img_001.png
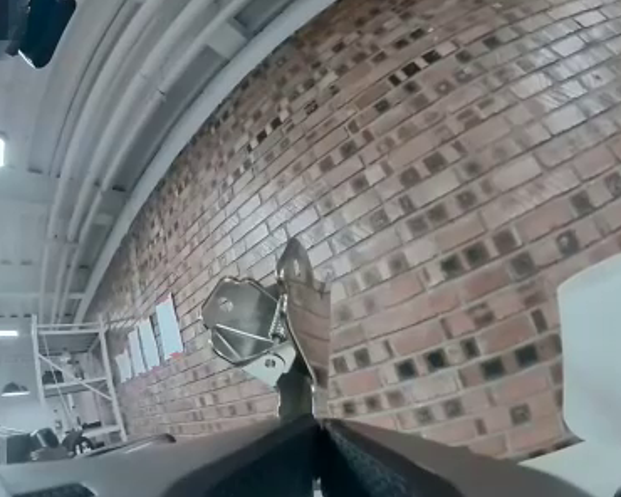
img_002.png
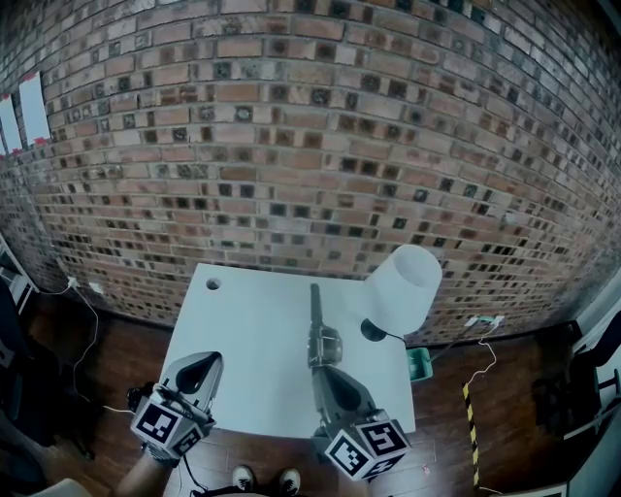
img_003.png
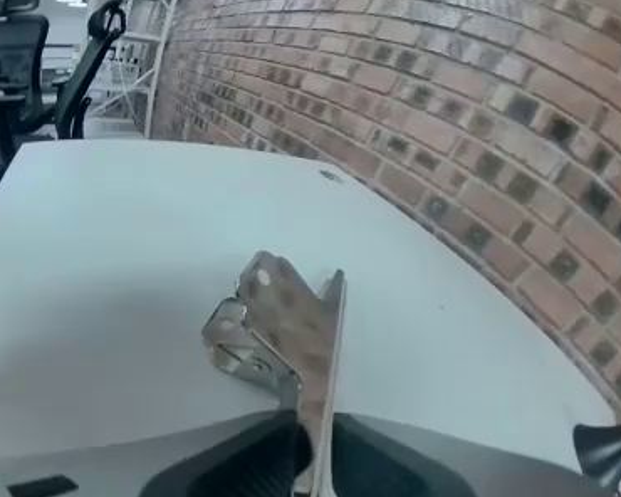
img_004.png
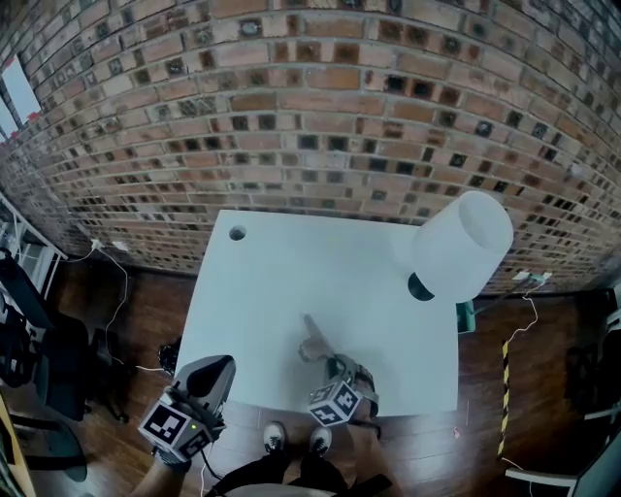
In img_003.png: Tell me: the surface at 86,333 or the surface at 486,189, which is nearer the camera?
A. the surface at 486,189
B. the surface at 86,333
B
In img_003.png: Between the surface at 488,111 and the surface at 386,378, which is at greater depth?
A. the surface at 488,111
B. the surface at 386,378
A
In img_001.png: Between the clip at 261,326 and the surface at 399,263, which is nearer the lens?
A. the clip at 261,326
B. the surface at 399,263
A
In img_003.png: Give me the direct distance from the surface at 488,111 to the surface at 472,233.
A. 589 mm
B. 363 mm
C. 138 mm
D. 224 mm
D
